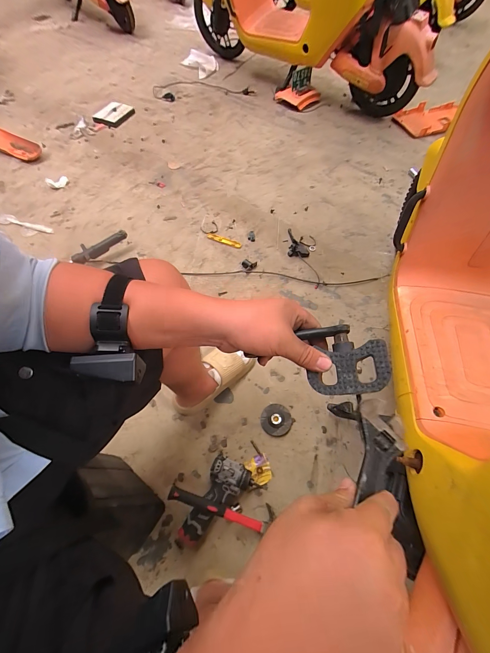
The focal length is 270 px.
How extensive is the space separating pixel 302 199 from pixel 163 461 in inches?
49.88

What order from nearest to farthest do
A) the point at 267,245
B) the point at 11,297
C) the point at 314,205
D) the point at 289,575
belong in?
the point at 289,575, the point at 11,297, the point at 267,245, the point at 314,205

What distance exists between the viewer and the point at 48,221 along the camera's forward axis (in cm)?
122.1

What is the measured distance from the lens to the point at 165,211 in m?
1.253

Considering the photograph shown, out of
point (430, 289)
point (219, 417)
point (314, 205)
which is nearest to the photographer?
point (430, 289)

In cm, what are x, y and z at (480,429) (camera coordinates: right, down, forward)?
(42.9, 18.8, 49.4)

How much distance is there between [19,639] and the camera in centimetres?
24.5

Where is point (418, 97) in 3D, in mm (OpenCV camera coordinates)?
(1262, -1664, 1966)

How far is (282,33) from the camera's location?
175.1 centimetres

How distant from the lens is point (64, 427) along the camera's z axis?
34.0 cm

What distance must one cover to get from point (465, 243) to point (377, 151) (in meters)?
1.233

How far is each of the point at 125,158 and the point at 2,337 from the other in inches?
59.90

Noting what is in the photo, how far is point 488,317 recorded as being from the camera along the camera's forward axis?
645 millimetres

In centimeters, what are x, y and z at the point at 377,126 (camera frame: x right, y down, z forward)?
(82.1, -123.5, 167.1)

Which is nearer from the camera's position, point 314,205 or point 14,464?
point 14,464

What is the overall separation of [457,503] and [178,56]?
2956 mm

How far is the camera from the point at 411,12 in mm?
1476

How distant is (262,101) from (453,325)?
75.74 inches

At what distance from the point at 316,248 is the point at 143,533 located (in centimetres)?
111.3

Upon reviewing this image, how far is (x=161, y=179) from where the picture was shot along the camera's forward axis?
4.526 ft

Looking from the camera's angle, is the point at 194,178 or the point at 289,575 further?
the point at 194,178

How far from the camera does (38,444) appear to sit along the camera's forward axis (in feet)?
1.085
